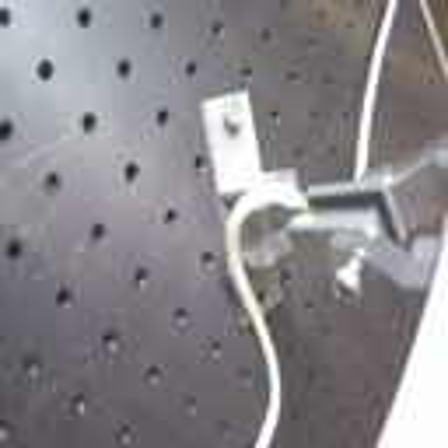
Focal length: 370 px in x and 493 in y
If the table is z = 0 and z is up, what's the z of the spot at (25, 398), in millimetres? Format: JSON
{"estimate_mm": 0}
